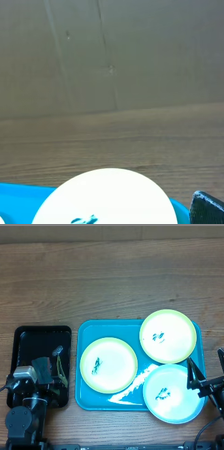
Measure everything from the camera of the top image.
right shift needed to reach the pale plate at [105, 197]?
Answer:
Yes
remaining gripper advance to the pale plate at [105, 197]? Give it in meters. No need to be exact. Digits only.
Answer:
0.18
